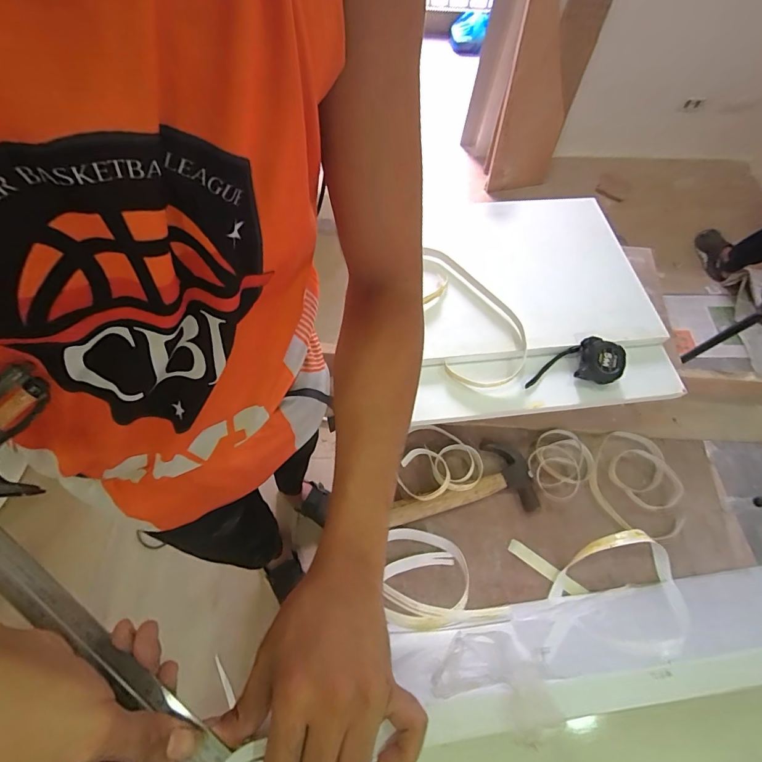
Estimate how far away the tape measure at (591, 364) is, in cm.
65.3
